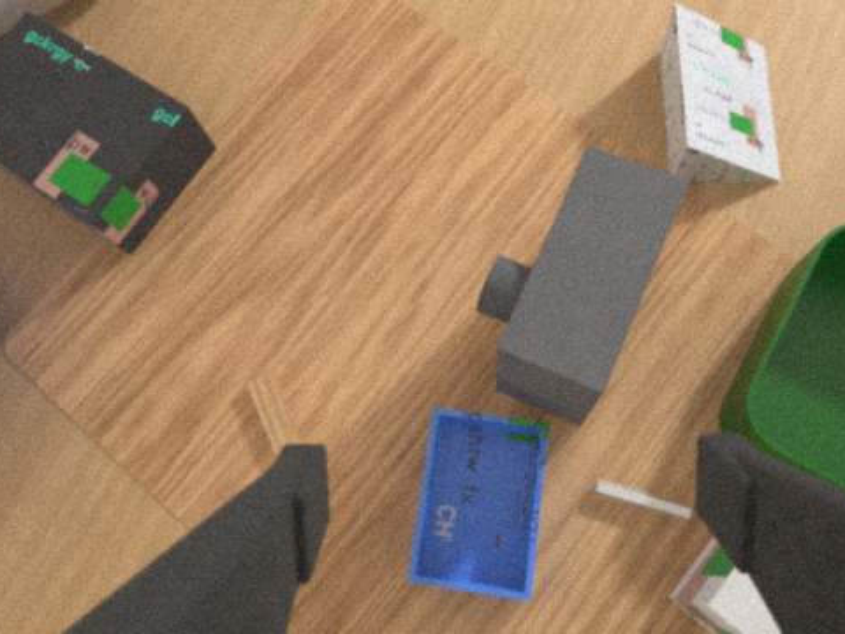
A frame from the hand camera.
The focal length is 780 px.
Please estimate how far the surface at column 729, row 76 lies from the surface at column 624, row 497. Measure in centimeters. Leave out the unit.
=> 23.0
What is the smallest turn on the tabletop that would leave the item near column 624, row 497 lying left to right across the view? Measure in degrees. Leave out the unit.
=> 17
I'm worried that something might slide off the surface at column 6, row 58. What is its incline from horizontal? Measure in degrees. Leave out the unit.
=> 0
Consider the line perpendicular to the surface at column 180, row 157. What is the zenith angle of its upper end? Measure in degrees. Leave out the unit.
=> 90
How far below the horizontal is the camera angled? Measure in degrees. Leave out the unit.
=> 72
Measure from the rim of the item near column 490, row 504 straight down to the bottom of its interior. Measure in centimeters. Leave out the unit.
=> 2.3
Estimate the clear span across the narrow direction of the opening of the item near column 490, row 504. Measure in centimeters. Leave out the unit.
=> 4.9
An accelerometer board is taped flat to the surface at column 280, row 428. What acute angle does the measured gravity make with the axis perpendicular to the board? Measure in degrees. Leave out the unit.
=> 0
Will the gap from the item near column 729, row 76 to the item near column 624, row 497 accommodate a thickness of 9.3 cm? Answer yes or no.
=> yes
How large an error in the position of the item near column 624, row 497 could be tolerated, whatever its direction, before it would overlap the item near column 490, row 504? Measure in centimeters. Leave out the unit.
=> 2.5
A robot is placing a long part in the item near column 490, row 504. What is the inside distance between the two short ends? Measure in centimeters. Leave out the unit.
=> 7.3
